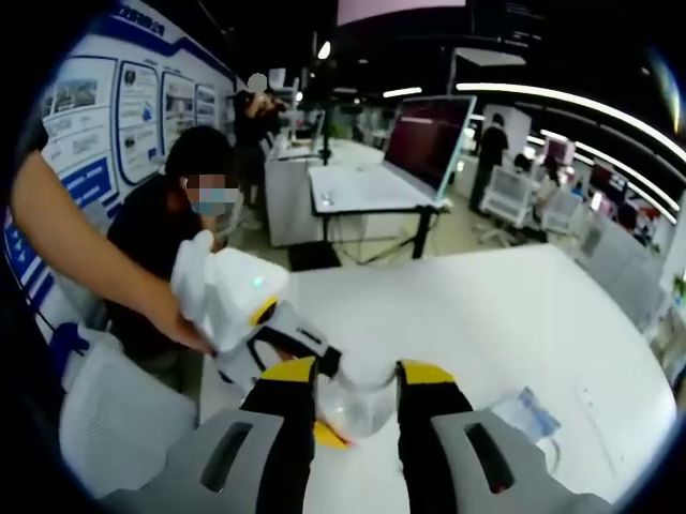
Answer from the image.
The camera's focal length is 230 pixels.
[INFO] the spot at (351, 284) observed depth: 43.7 cm
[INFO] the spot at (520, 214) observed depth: 191.8 cm
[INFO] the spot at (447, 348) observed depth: 31.8 cm
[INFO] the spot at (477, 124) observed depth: 395.4 cm
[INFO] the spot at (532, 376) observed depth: 25.4 cm
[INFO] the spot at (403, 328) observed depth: 35.2 cm
